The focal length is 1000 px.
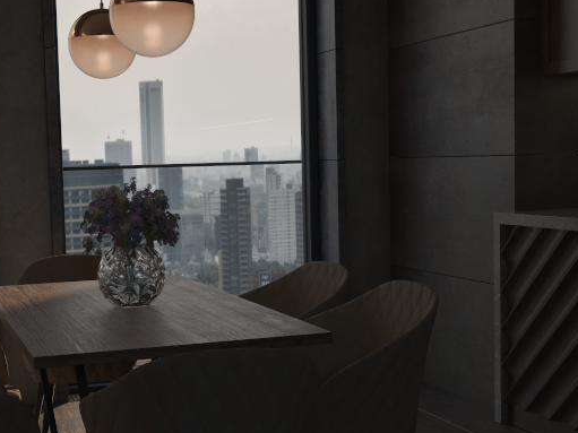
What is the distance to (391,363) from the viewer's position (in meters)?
2.77

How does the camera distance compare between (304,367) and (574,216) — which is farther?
(574,216)

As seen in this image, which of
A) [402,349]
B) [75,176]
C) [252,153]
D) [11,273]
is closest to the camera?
[402,349]

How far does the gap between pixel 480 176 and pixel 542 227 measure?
0.65 m

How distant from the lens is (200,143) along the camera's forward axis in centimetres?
555

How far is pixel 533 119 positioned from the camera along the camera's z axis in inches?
181

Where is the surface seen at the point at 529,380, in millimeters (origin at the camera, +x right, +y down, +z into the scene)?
(1034, 709, 4403)

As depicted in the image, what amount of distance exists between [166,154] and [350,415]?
3.00 m

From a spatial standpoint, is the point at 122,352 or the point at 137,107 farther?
the point at 137,107

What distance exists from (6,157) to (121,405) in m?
3.12

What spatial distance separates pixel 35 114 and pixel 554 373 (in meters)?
2.73

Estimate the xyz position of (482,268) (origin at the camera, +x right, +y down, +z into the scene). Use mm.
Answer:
(916, 250, 4857)

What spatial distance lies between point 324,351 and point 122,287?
26.6 inches

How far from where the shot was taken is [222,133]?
18.4 feet

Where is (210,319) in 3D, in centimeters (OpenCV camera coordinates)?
(-22, 29, 283)

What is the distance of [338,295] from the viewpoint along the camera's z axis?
3462mm

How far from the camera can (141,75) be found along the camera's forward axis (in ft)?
17.7

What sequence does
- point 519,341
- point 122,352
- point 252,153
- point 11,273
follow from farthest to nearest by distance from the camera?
point 252,153
point 11,273
point 519,341
point 122,352

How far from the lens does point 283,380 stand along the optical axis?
208 cm

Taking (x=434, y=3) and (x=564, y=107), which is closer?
(x=564, y=107)

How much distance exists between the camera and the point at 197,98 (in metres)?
5.53

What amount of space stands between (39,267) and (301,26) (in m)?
2.34

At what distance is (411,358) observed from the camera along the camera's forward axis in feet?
9.26
